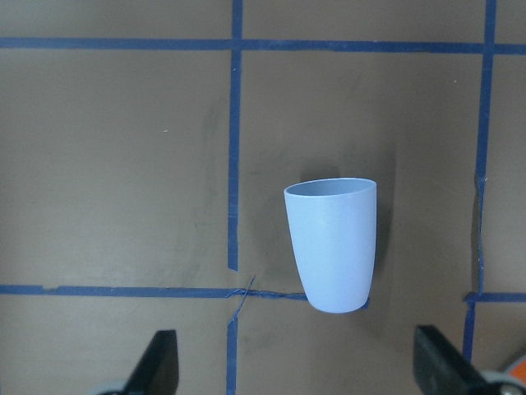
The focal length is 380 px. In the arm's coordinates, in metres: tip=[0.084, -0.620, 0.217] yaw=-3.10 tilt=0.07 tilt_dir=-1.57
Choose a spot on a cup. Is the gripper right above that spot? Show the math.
Cup: pixel (331, 211)
Going straight down, the gripper lands at: (278, 250)
Error right in the image ≈ 0.040 m
Error up in the image ≈ 0.041 m
Image right, in the arm's axes = (cos(yaw), sin(yaw)) = (cos(-3.10), sin(-3.10)) = (-0.999, -0.042)
Image up, in the arm's axes = (-sin(yaw), cos(yaw)) = (0.042, -0.999)
Move = error right × image right + error up × image up = 0.040 × (-0.999, -0.042) + 0.041 × (0.042, -0.999) = (-0.038, -0.043) m
Target = tip + move = (0.084, -0.620) + (-0.038, -0.043) = (0.046, -0.663) m
Length of the move = √((-0.038)² + (-0.043)²) = 0.057 m
Lined up (within 0.02 m)? 0.057 ≥ 0.02, so no
